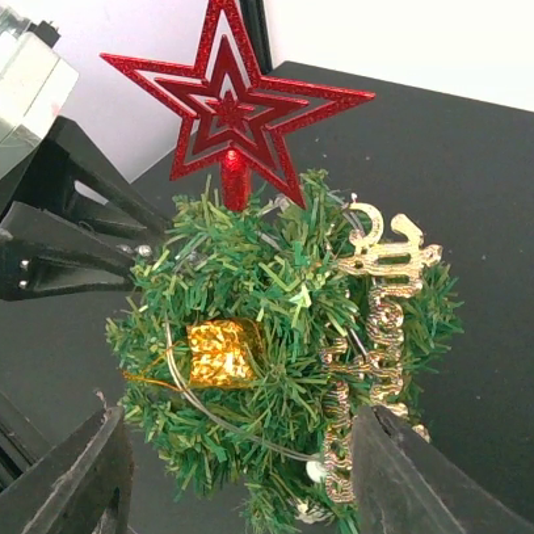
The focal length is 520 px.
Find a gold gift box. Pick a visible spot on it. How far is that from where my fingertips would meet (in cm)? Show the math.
Where the fingertips would meet: pixel (241, 434), depth ≈ 9.6 cm
Gold gift box: pixel (222, 353), depth ≈ 23.9 cm
Forward = object depth − fingertip depth = 23.9 − 9.6 = 14.3 cm
Right of the fingertips ≈ -0.5 cm
Down from the fingertips ≈ 1.2 cm
Distance = √(forward² + right² + down²) = √(14.3² + (-0.5)² + 1.2²) = 14.4 cm
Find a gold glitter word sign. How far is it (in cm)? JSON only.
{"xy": [377, 320], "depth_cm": 21.7}
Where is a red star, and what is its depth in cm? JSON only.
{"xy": [232, 91], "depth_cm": 17.1}
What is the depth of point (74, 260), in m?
0.23
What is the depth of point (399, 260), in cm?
22.2
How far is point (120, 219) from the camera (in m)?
0.27
